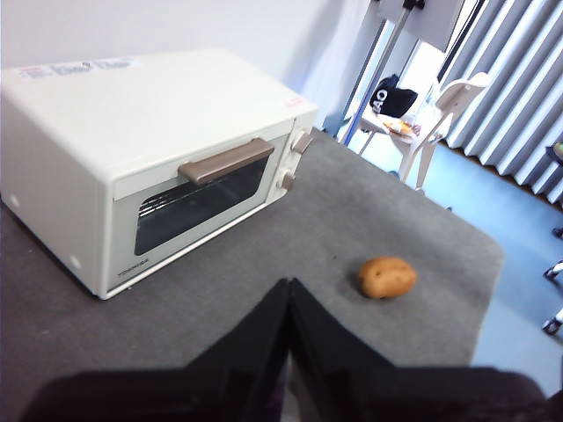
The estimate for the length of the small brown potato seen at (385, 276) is 88 millimetres.
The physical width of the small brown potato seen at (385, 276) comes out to 60 millimetres.
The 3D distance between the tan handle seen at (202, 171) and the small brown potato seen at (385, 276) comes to 326 millimetres.
